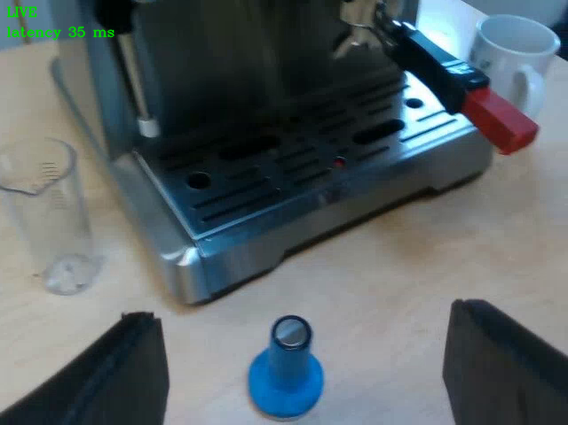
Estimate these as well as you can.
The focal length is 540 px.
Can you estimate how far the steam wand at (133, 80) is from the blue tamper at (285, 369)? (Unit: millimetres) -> About 227 millimeters apart.
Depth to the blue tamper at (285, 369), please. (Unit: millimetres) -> The camera is 319 millimeters from the blue tamper at (285, 369).
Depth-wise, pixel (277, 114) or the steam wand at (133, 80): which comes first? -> The steam wand at (133, 80) is nearer.
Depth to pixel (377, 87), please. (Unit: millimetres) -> It's roughly 519 millimeters from the lens.
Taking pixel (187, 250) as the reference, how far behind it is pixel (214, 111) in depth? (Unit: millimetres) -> By about 89 millimeters.
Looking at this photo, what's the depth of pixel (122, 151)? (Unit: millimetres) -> The camera is 431 millimeters from pixel (122, 151).
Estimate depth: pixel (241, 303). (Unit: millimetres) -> The depth is 406 millimeters.
